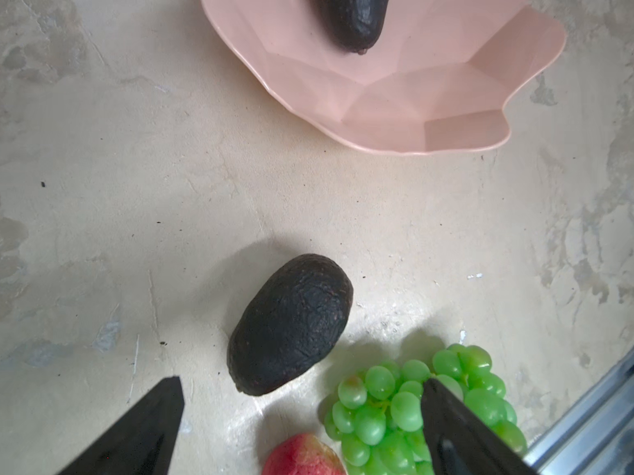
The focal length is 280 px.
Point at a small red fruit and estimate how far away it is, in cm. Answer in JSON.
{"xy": [303, 466], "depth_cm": 15.7}
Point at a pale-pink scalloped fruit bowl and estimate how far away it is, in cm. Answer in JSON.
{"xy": [414, 98], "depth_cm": 22.1}
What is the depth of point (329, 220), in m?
0.215
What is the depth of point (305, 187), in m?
0.213
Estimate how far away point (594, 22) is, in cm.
29.9
